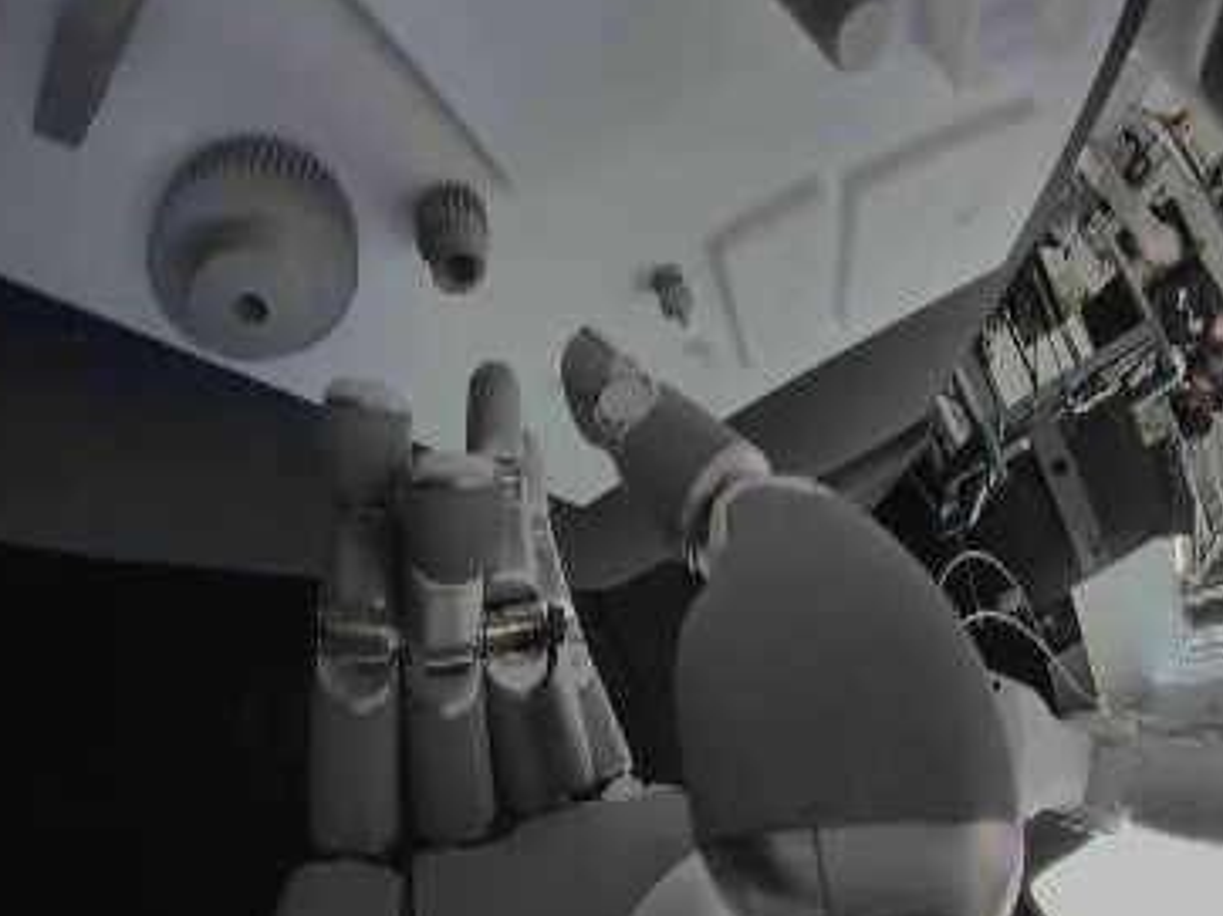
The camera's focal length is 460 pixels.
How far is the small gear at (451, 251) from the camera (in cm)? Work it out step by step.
Actual size ≈ 2.7 cm
Opposite edges: (451, 184), (451, 292)
Size in pixels = 292 − 184 = 108 px
Distance = focal length × actual size ÷ size in pixels = 460 × 2.7 ÷ 108 = 11.5 cm
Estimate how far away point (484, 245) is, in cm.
11.5
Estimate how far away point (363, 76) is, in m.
0.075
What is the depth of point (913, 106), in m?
0.129
